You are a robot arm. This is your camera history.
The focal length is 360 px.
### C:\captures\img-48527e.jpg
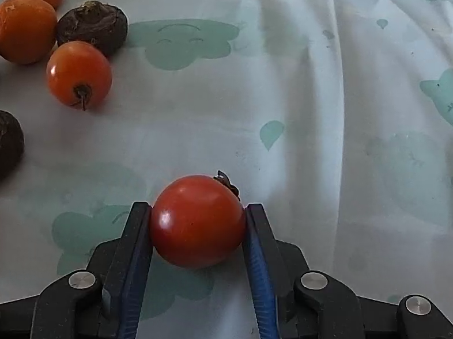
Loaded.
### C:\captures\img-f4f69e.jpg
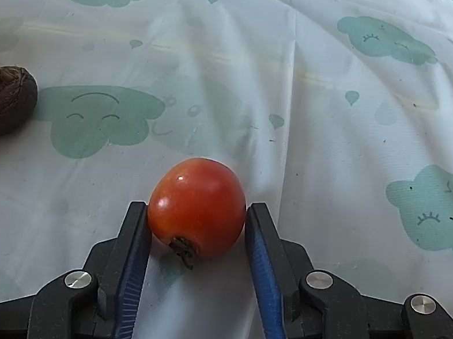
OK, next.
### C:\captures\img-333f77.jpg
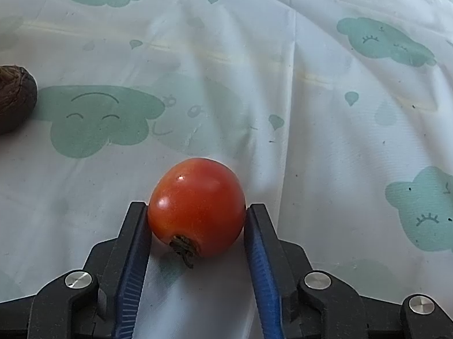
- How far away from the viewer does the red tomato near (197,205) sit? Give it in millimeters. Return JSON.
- {"result_mm": 104}
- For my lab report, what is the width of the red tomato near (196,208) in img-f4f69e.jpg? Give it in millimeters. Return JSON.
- {"result_mm": 32}
